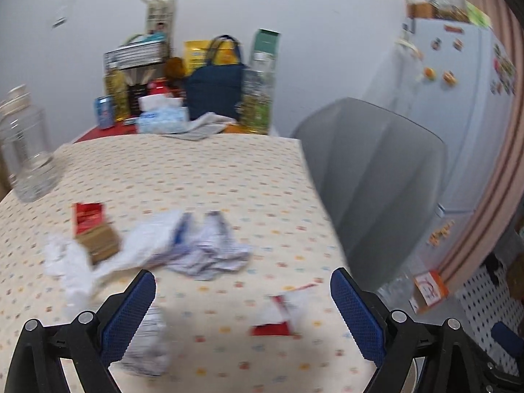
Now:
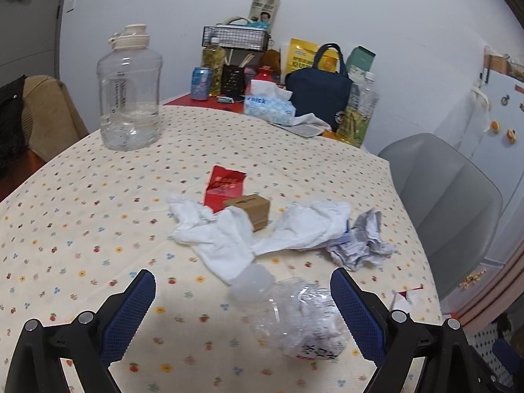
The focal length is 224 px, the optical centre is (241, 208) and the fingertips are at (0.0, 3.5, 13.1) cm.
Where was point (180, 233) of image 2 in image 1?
[46, 270]
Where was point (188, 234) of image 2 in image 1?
[50, 270]
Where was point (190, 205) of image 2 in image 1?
[53, 245]
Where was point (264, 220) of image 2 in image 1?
[114, 244]
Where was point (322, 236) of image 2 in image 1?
[145, 253]
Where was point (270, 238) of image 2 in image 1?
[109, 262]
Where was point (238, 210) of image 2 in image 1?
[78, 243]
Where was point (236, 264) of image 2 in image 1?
[84, 290]
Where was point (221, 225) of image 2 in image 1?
[69, 258]
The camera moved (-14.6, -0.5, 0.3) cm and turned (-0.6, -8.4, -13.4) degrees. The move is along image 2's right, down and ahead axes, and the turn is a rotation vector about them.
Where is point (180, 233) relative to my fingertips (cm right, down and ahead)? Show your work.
In image 1: (46, 270)
Lens distortion: too large to triangulate
Estimated depth ≈ 20.6 cm
Right of the camera ≈ -5.8 cm
Down from the camera ≈ 2.4 cm
Offset = (right, down, depth) - fingertips = (-5.8, 2.4, 20.6) - (0.0, 3.5, 13.1) = (-5.8, -1.1, 7.5) cm
Between the fingers? no
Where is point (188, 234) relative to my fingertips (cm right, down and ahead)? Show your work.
In image 1: (50, 270)
Lens distortion: too large to triangulate
Estimated depth ≈ 20.5 cm
Right of the camera = (x - centre x) × depth / focal length = (188 - 241) × 20.5 / 224 = -4.9 cm
Down from the camera = (y - centre y) × depth / focal length = (234 - 208) × 20.5 / 224 = 2.4 cm
Offset = (right, down, depth) - fingertips = (-4.9, 2.4, 20.5) - (0.0, 3.5, 13.1) = (-4.9, -1.1, 7.4) cm
Between the fingers? no
